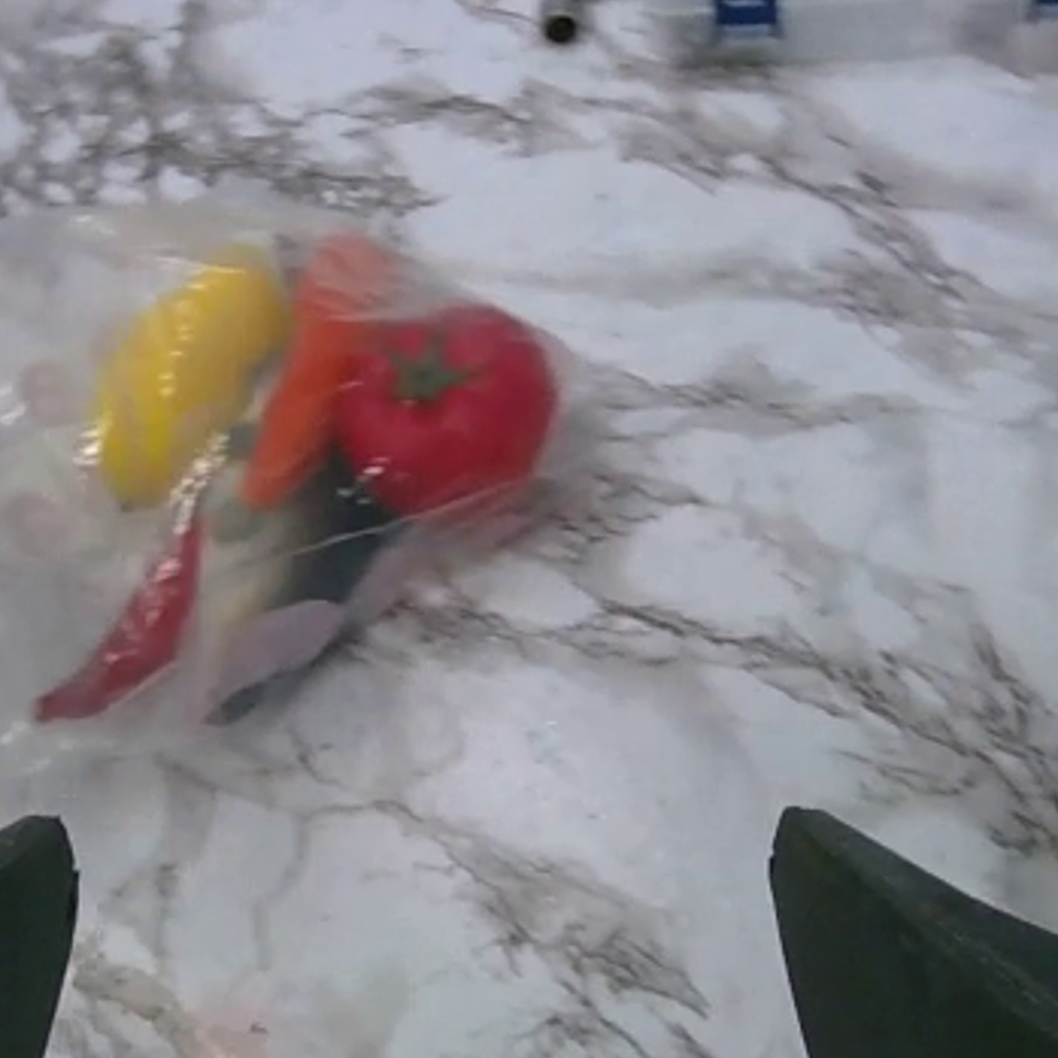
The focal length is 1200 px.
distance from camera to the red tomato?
The camera is 40.6 centimetres from the red tomato.

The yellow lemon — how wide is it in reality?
I'd put it at 4.6 centimetres.

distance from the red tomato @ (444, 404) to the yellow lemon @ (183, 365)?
approx 8.8 centimetres

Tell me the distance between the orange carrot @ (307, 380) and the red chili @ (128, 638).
Close to 10.9 centimetres.

